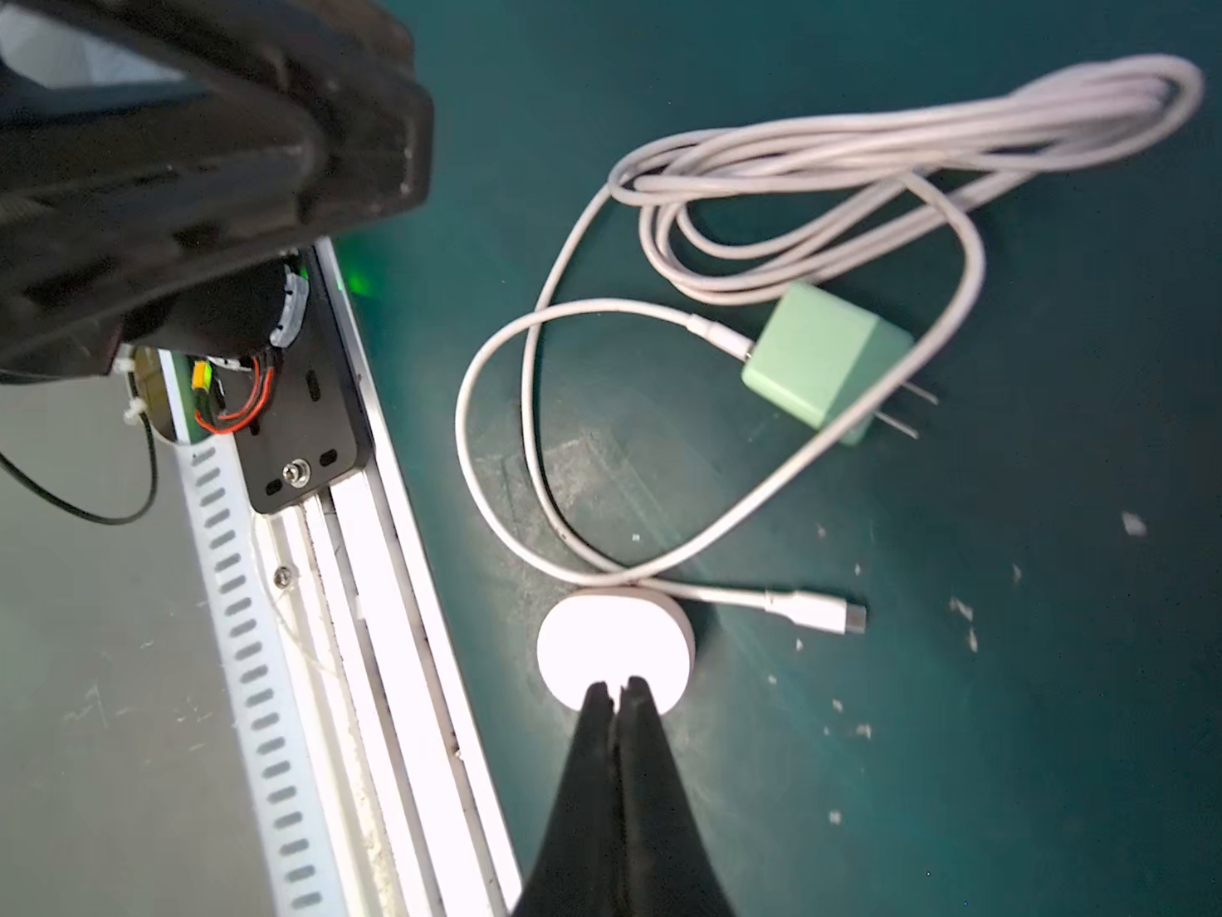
Operator: Compared to 0.08 metres, is the pale green charger block wider? (Y/N)
Robot: N.
Operator: I'd like the distance from the camera to the pale green charger block. Report lengths in m.
Robot: Its depth is about 0.20 metres.
